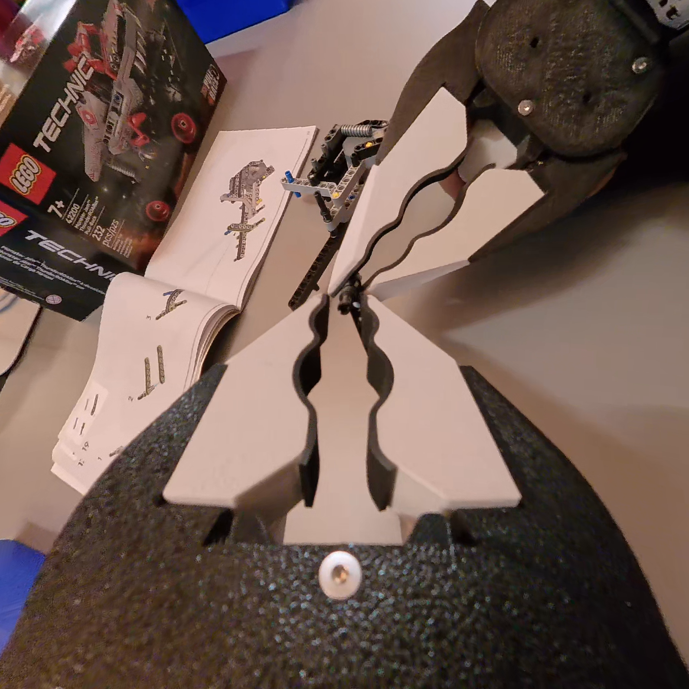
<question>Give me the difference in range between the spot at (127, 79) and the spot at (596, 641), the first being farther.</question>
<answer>10.3 in</answer>
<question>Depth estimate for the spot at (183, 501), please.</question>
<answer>2.5 in</answer>
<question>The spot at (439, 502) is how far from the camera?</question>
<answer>2.6 in</answer>
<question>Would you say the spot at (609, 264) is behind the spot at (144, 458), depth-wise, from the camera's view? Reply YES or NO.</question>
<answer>YES</answer>
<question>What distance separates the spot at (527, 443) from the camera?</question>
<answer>3.0 in</answer>
